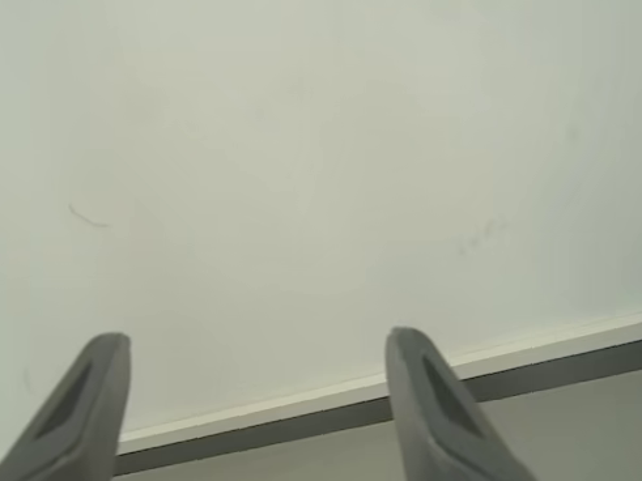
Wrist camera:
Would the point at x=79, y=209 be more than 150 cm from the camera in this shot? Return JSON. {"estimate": false}
